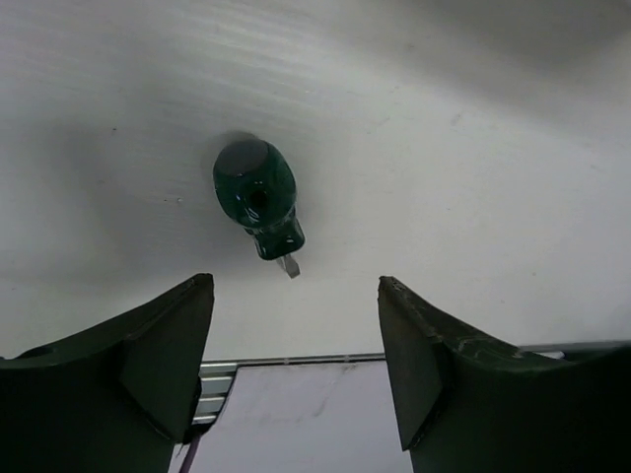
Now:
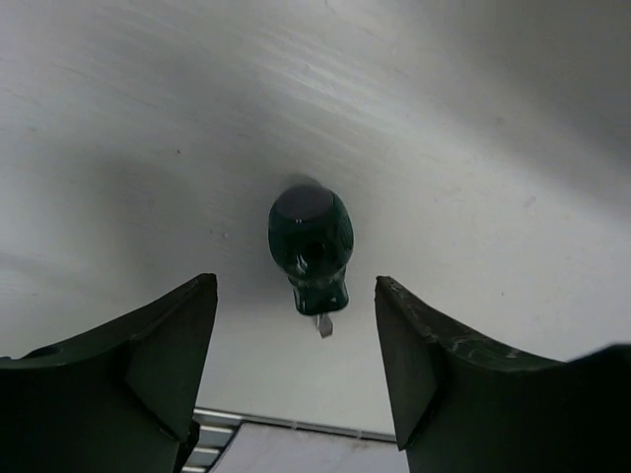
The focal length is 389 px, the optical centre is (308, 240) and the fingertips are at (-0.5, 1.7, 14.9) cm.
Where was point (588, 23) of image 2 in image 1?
out of view
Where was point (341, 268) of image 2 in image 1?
[289, 210]
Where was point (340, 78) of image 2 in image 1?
[251, 31]
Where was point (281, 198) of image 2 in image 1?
[220, 157]
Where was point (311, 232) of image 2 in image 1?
[252, 183]
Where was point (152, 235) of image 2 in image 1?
[110, 212]
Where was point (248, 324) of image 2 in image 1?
[221, 278]
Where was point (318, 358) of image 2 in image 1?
[292, 297]
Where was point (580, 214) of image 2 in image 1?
[505, 124]
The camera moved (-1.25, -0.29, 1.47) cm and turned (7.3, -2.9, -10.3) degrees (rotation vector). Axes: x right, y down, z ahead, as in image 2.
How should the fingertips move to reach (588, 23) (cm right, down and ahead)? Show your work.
Match in image 1: out of view, so can't triangulate
Depth by eye ≈ 13.9 cm
Right of the camera ≈ 10.2 cm
Down from the camera ≈ -7.9 cm
From the fingertips = (right, down, depth) - fingertips = (10.2, -7.9, 13.9) - (-0.5, 1.7, 14.9) = (10.7, -9.6, -1.0) cm
Is that point where the fingertips would close? no
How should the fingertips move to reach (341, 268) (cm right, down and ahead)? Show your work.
Match in image 1: (289, 210)
Lens distortion: small
Corrected for the turn = (289, 210) rotated by (-7.3, 2.9, 10.3) degrees = (310, 258)
Disparity in x = 310 - 341 = -31 px
Pixels from centre = 310 - 308 = 2 px
Depth = (focal length × move right - pixels from centre × move ahead) / disparity = (389 × (-1.25) - 2 × 1.47) / (-31) = (-486.25 - 2.94) / (-31) = -489.19 / (-31) = 15.8 cm
Right of the camera = (x - centre x) × depth / focal length = (341 - 308) × 15.8 / 389 = 1.3 cm
Down from the camera = (y - centre y) × depth / focal length = (268 - 240) × 15.8 / 389 = 1.1 cm
From the fingertips = (right, down, depth) - fingertips = (1.3, 1.1, 15.8) - (-0.5, 1.7, 14.9) = (1.8, -0.6, 0.9) cm
Is that point where the fingertips would close? maybe
